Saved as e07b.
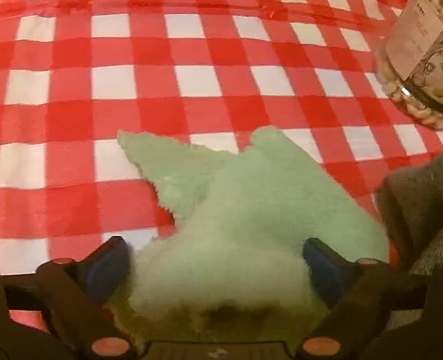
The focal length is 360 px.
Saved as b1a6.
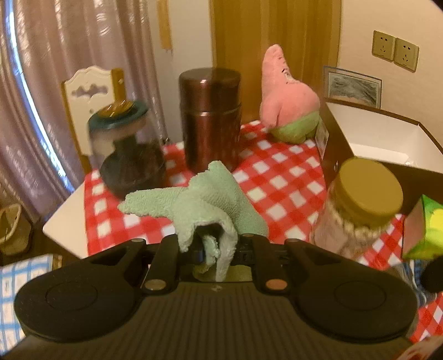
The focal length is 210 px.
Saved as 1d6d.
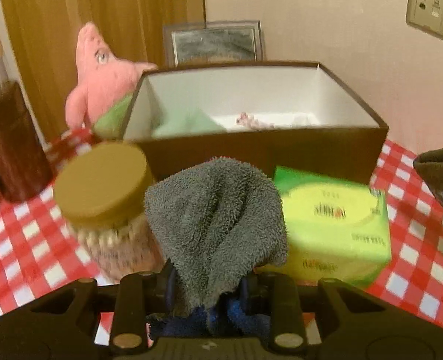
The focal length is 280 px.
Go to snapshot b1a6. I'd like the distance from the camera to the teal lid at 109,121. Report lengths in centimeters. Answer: ~26.6cm
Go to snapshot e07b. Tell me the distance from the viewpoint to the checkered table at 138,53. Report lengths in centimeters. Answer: ~22.6cm
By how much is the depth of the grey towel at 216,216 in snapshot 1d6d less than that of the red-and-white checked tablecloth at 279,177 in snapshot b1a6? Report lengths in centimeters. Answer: 27.0cm
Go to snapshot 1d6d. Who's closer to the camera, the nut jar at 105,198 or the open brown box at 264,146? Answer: the nut jar
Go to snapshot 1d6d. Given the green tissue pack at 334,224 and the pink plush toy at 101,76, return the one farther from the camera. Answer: the pink plush toy
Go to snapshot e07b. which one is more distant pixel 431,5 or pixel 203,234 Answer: pixel 431,5
